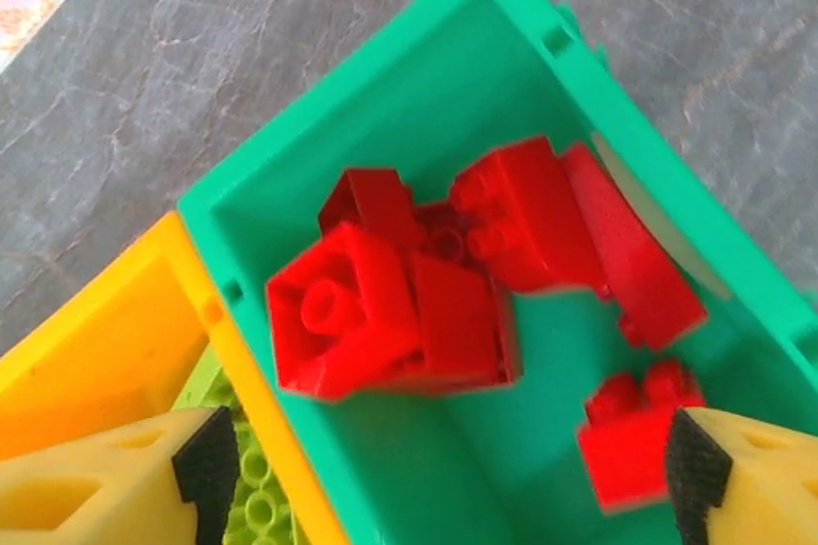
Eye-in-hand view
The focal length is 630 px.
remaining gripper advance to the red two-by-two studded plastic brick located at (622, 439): 4.3 centimetres
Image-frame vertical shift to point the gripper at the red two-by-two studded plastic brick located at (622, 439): down
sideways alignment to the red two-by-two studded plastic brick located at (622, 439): right 4.2 centimetres
